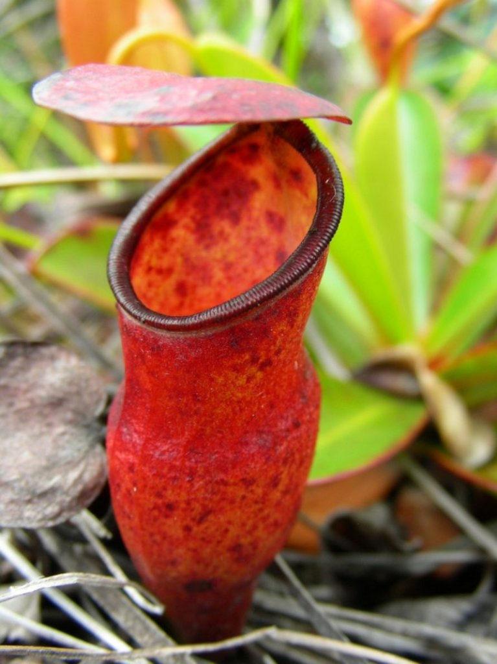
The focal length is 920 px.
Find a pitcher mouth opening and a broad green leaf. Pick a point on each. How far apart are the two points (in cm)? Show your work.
Pitcher mouth opening: at (253, 296), depth ≈ 13.3 cm
Broad green leaf: at (402, 192), depth ≈ 26.4 cm
Gap in the image plane ≈ 5.5 cm
Depth gap = 26.4 − 13.3 = 13.1 cm
Distance = √(gap in the image plane² + depth gap²) = √(5.5² + 13.1²) = 14.2 cm
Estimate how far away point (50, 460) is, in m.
0.164
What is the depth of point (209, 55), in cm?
22.3
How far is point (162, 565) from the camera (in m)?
0.158
